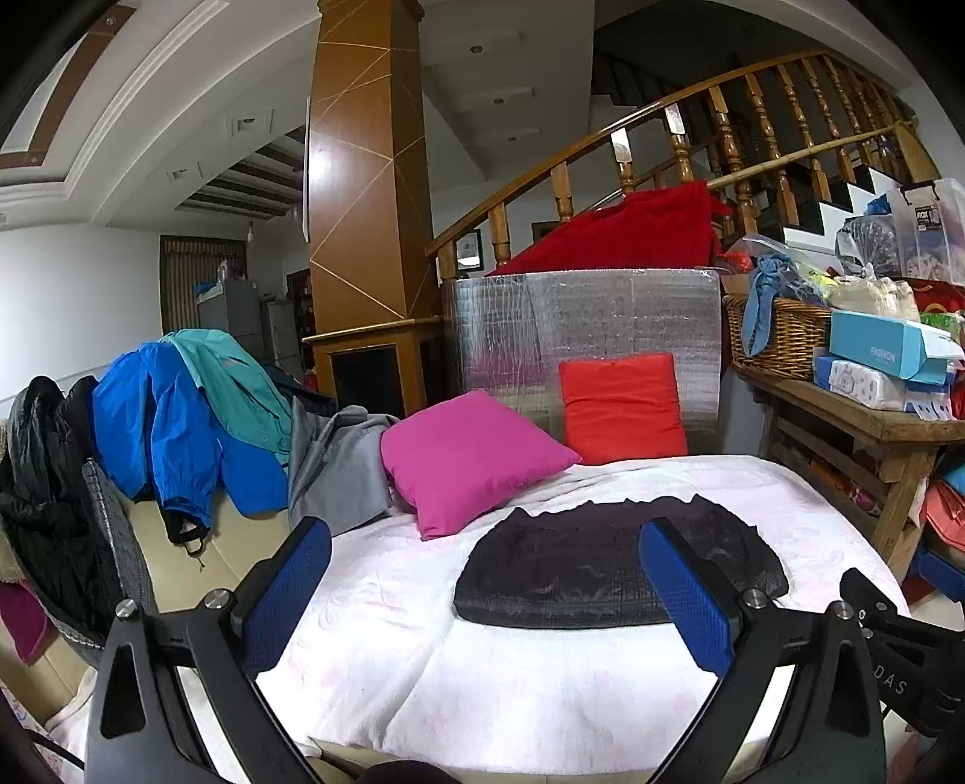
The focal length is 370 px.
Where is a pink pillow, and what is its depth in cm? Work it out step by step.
Position in the image: (467, 453)
Endpoints: (400, 493), (527, 419)
Size in pixels = √((527 - 400)² + (493 - 419)²) = 147 px
Physical size ≈ 35.2 cm
Distance from the camera = focal length · physical size / size in pixels = 370 · 35.2 / 147 = 88.6 cm
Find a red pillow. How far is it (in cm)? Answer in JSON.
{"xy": [621, 406], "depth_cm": 111.7}
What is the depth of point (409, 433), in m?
0.885
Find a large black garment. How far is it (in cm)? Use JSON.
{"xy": [550, 570], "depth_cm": 50.7}
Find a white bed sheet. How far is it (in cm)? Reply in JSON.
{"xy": [380, 668], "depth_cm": 41.0}
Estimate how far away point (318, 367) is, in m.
1.248
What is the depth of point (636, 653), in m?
0.383
